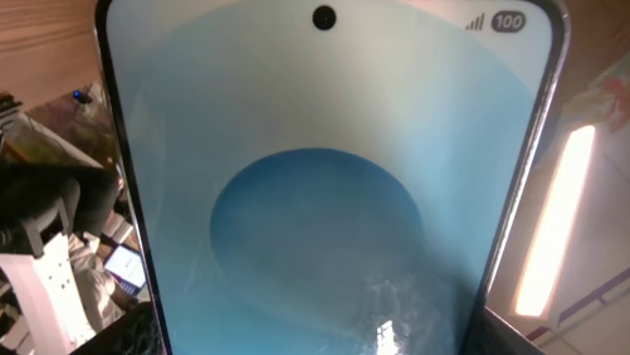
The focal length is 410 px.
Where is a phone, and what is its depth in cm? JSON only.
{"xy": [330, 101], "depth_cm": 6.6}
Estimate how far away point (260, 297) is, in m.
0.087
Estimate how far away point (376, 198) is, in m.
0.074
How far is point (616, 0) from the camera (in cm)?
77.1
